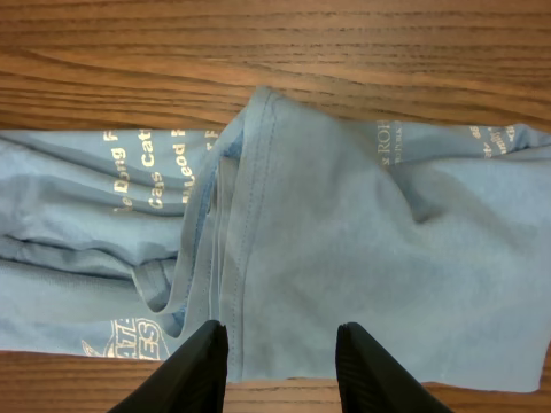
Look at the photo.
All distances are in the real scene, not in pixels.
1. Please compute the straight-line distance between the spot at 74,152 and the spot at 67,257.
6 centimeters
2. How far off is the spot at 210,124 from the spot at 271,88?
4 centimeters
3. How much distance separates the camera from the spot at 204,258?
20 centimeters
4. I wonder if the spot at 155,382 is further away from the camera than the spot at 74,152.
No
